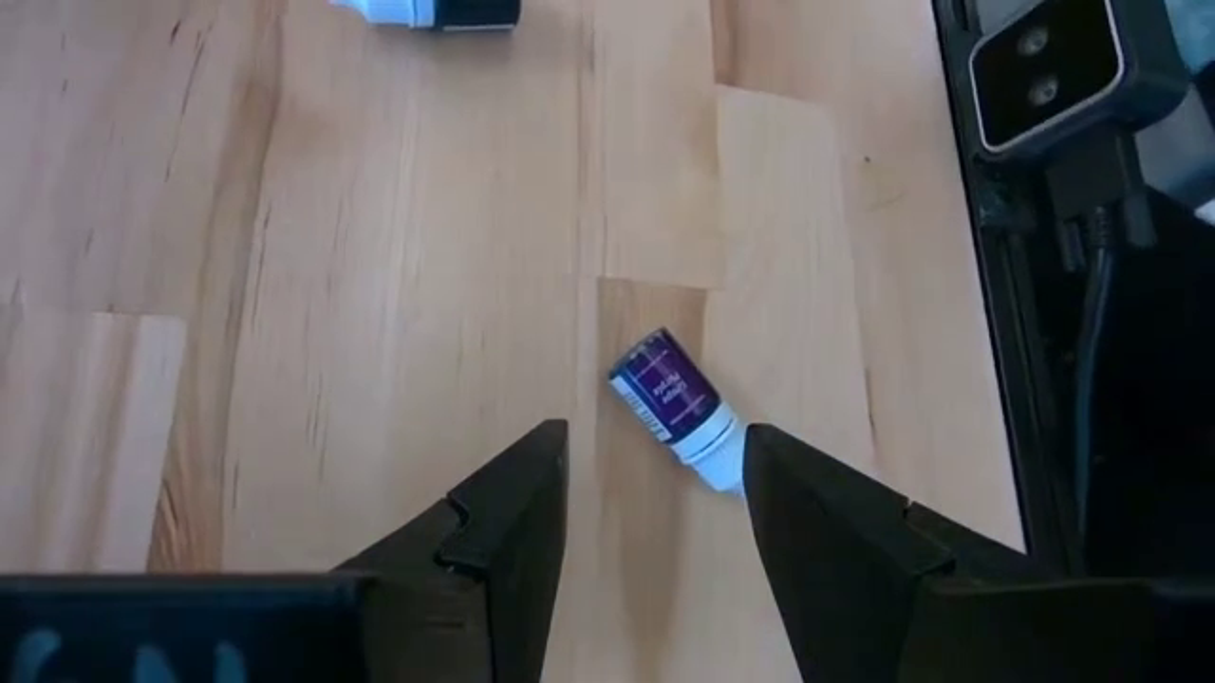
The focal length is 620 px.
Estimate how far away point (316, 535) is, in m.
0.131
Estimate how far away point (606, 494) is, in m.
0.151
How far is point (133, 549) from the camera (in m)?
0.122
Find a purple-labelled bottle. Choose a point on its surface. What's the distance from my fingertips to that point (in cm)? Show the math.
Where the fingertips would meet: pixel (669, 454), depth ≈ 11.0 cm
Purple-labelled bottle: pixel (669, 403), depth ≈ 14.4 cm
Forward = object depth - fingertip depth = 14.4 - 11.0 = 3.4 cm
Right of the fingertips ≈ 0.3 cm
Down from the fingertips ≈ -0.6 cm
Distance = √(forward² + right² + down²) = √(3.4² + 0.3² + (-0.6)²) = 3.5 cm
